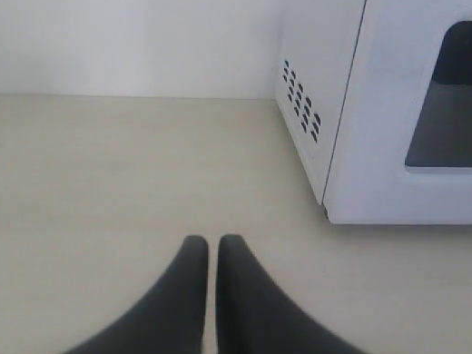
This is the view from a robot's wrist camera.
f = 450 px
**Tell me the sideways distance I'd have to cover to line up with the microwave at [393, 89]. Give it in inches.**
Right by 5.0 in

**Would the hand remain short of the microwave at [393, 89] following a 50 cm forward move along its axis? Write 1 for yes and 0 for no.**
0

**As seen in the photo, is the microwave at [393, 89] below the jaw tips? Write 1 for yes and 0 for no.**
0

